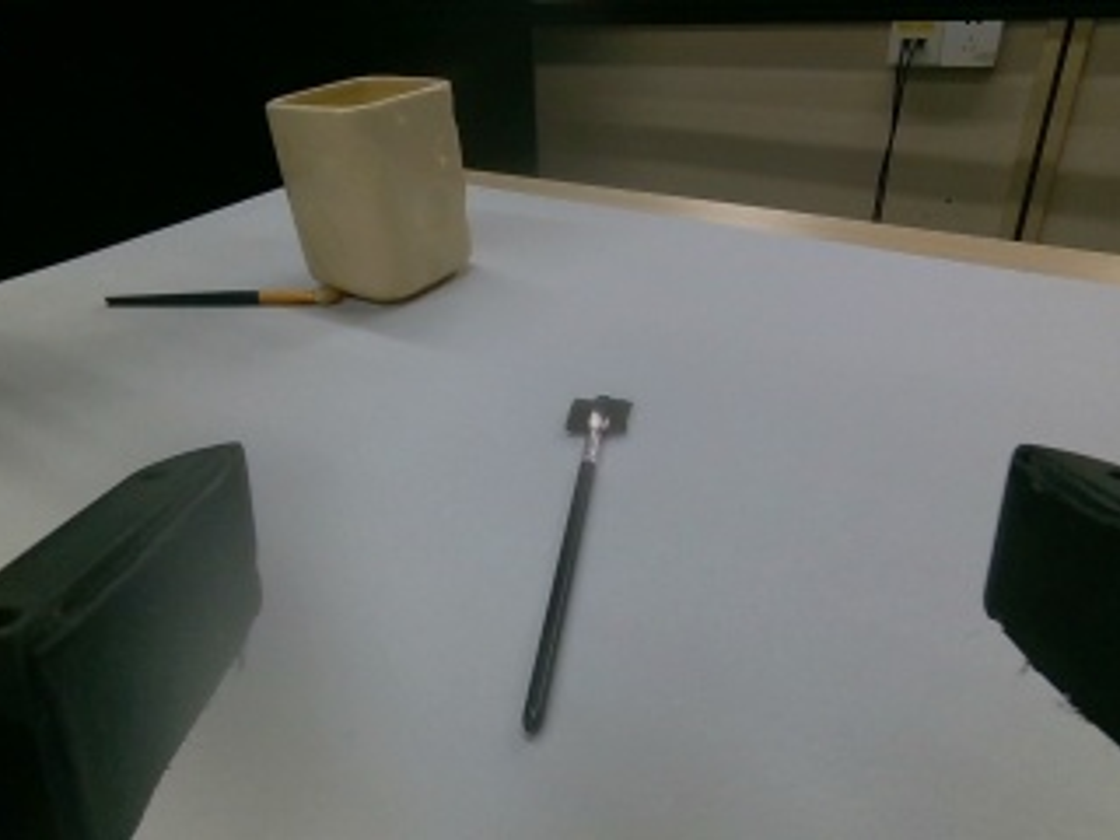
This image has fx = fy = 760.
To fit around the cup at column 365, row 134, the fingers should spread 3.9 inches.
